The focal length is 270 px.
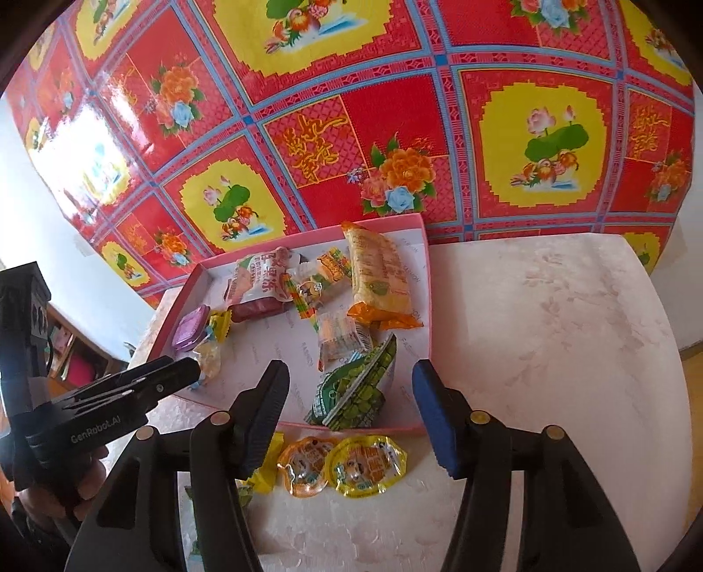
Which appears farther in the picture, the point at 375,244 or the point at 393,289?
the point at 375,244

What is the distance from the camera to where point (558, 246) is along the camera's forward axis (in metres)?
0.181

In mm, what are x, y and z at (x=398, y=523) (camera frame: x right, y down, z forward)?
(26, 127, 108)

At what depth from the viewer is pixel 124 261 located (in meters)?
0.331

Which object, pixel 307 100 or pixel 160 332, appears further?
pixel 160 332

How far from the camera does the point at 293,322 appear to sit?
0.745 feet

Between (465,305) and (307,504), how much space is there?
175 millimetres

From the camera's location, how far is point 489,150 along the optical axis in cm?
15.8

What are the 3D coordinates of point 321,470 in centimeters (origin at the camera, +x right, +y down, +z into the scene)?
(-1.8, 10.0, 13.0)

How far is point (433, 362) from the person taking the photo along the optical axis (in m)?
0.168

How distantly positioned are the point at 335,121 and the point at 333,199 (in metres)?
0.071

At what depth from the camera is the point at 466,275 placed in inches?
7.92

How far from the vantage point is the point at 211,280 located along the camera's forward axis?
321 millimetres

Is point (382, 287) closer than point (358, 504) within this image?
No

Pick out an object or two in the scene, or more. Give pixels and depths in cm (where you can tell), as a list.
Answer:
- table [548,334]: 14.3 cm
- shallow pink box [424,273]
- long orange pack [379,281]: 18.2 cm
- yellow pack [266,466]

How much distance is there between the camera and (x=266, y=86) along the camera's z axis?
0.472ft

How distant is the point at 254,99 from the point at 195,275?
22.8 centimetres

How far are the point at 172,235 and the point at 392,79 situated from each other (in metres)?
0.298
